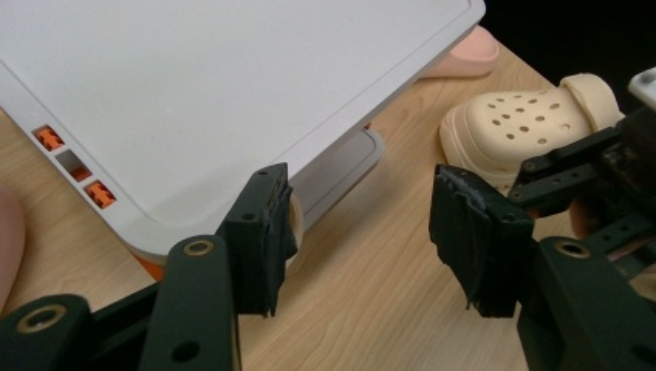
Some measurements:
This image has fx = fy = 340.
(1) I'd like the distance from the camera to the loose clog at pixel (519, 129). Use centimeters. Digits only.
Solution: 33.2
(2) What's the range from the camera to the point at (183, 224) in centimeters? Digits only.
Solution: 10.7
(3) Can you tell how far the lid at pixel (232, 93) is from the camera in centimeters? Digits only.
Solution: 13.6
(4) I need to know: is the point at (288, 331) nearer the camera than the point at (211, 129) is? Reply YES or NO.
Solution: NO
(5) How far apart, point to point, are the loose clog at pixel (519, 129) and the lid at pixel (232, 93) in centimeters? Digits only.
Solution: 30.2
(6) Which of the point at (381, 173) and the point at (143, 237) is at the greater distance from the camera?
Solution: point at (381, 173)
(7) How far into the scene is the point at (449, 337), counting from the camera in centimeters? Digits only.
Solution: 28.6
